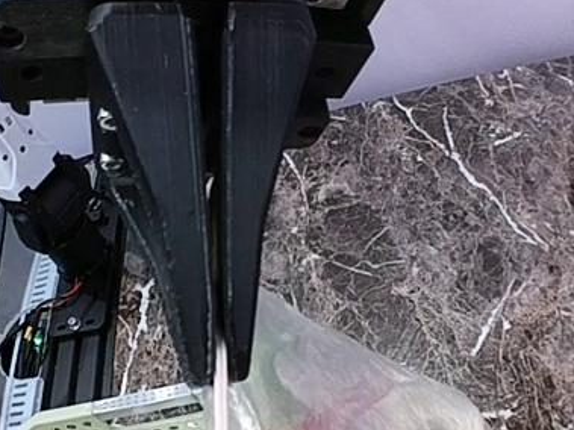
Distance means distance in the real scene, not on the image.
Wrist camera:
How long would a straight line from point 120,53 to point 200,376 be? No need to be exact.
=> 7 centimeters.
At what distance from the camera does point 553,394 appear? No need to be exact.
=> 36 centimeters.
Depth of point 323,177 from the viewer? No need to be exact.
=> 58 centimeters.
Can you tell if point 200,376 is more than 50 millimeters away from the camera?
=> Yes.
